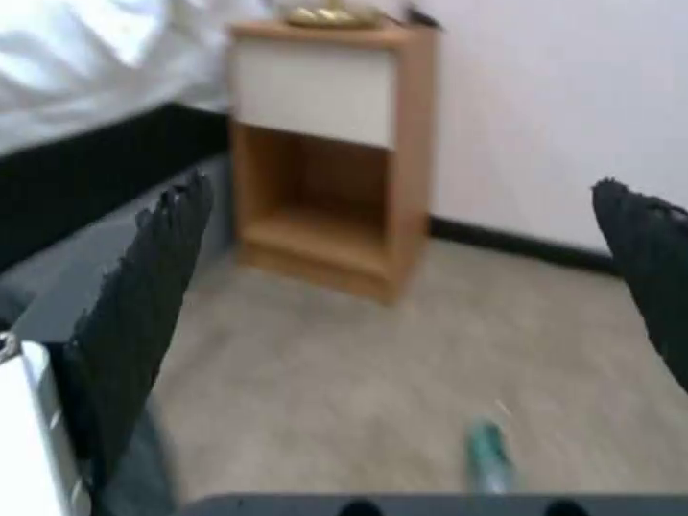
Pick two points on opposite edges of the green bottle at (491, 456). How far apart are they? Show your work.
Real size ≈ 6.0 cm
Edges: (465, 458), (509, 455)
Size in the image = √((509 − 465)² + (458 − 455)²) = 44 px
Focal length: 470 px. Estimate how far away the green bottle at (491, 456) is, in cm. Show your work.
Depth = focal length × real size / size in the image = 470 × 6.0 / 44 = 64.1 cm
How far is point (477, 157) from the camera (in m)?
1.218
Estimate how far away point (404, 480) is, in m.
0.683
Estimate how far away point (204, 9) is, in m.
1.057
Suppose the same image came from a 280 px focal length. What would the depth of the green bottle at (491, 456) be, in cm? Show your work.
Depth = focal length × real size / size in the image = 280 × 6.0 / 44 = 38.2 cm
